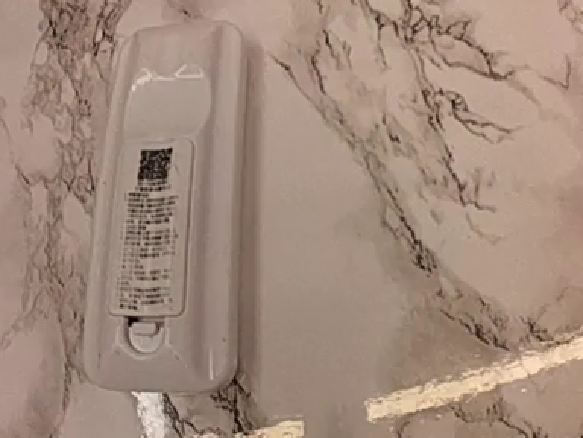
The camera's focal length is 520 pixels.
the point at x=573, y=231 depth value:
16.6 cm.
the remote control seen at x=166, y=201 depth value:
15.6 cm.
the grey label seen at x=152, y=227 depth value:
15.5 cm.
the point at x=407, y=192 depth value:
17.5 cm.
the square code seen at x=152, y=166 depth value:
16.1 cm.
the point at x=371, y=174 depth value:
17.8 cm.
